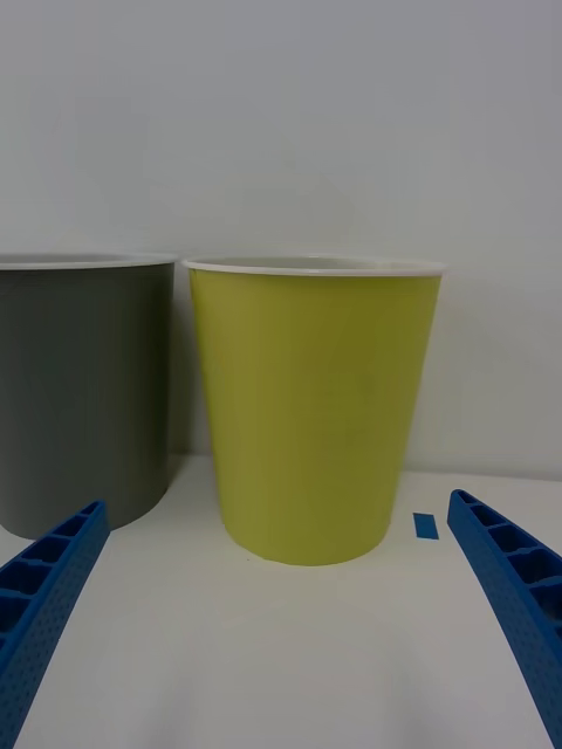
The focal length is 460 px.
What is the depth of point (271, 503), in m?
0.350
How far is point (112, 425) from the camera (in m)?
0.370
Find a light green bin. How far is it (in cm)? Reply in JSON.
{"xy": [314, 410], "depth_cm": 31.4}
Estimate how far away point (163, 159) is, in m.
0.432
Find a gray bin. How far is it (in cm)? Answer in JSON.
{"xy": [82, 393], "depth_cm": 34.7}
